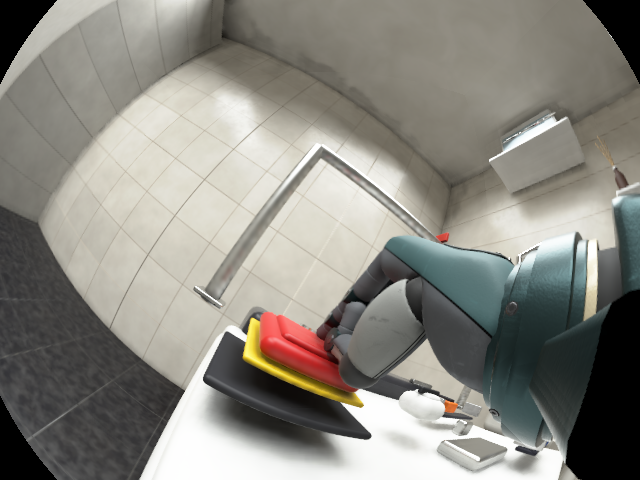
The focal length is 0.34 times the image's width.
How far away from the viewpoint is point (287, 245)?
1312mm

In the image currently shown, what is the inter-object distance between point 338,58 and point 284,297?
200.3 centimetres

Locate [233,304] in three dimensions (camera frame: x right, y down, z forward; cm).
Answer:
(-50.1, 37.3, 113.5)

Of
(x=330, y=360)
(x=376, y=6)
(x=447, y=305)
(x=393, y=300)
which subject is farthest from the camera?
(x=376, y=6)

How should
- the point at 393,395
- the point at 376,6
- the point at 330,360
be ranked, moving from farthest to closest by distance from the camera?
1. the point at 376,6
2. the point at 393,395
3. the point at 330,360

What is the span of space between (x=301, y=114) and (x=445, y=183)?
63.70 inches

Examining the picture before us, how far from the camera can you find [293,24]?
1226mm

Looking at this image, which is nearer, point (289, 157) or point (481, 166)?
point (289, 157)

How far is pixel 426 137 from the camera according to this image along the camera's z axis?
170.3cm

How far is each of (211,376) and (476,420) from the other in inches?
47.45

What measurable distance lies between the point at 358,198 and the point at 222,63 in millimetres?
1887

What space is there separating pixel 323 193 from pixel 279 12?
5.972 feet

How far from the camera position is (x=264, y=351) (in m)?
0.103

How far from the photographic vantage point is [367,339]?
3.19 inches

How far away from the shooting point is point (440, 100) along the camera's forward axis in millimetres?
1311

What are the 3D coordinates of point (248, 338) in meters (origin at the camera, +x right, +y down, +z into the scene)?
(-0.045, 0.062, 0.121)

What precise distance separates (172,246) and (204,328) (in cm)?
52.2

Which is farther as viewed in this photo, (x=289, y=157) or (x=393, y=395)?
(x=289, y=157)

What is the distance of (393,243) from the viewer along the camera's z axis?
0.120 meters

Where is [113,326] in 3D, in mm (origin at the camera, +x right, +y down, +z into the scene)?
(-1305, 547, 823)

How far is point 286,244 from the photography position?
131.1 cm

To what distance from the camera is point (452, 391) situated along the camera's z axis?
79.2cm
